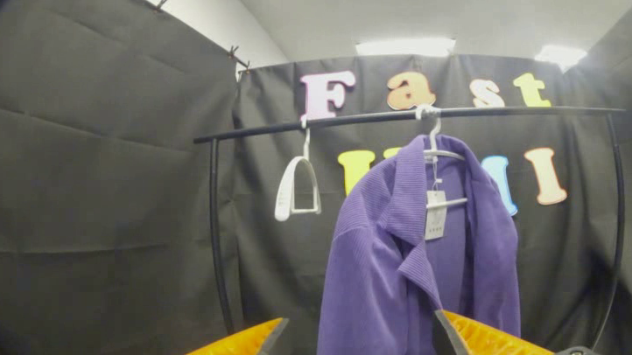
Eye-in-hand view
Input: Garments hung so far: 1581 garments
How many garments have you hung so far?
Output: 1581 garments
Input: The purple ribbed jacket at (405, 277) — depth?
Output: 32.7 cm
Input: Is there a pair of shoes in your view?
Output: No, no shoes are visible.
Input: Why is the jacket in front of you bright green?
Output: It isn't green; it's purple.
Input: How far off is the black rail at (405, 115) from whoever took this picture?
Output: 45.2 cm
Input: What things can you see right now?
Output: I can see a purple jacket on a white hanger, an empty white hanger, a black clothes rack, colourful letters on dark fabric, ceiling lights and my orange gripper fingers.
